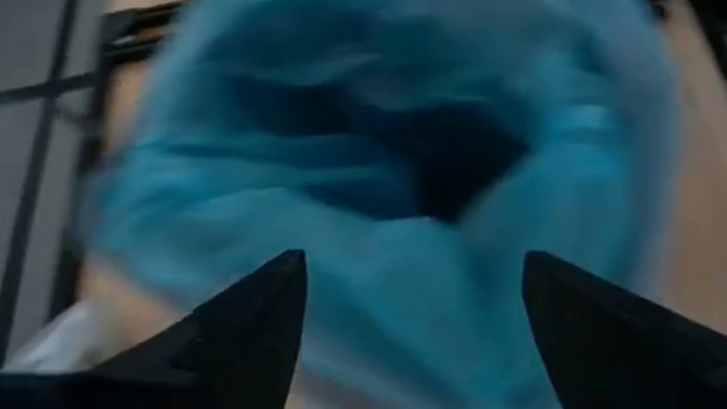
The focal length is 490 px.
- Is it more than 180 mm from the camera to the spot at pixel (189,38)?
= Yes
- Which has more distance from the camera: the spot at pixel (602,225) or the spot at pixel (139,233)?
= spot at pixel (139,233)
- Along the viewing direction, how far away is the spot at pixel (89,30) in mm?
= 1950
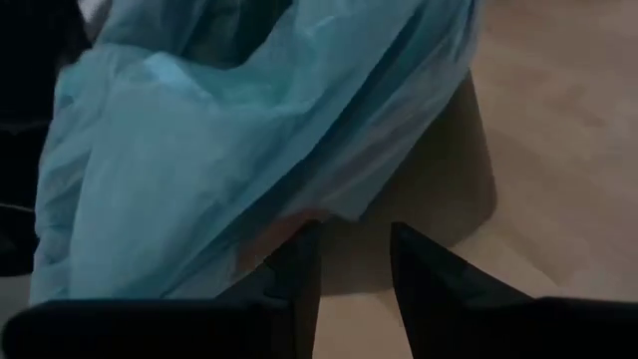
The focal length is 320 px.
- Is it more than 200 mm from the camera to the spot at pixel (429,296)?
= No
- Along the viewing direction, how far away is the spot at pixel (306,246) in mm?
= 83
